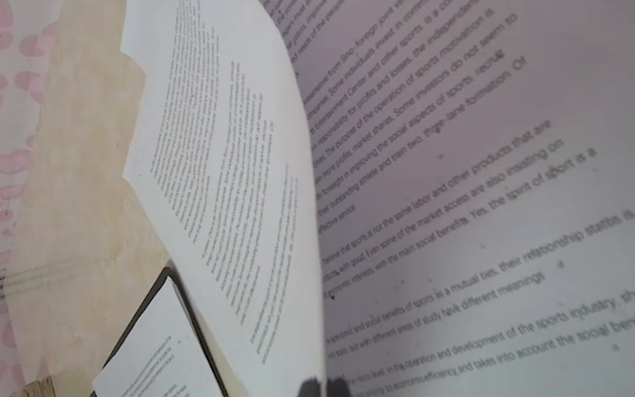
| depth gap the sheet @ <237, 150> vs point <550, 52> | 11.8cm. |
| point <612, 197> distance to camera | 11.8cm. |
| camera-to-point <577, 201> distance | 12.5cm. |
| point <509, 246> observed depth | 14.1cm. |
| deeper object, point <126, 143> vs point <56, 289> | Point <56, 289>. |
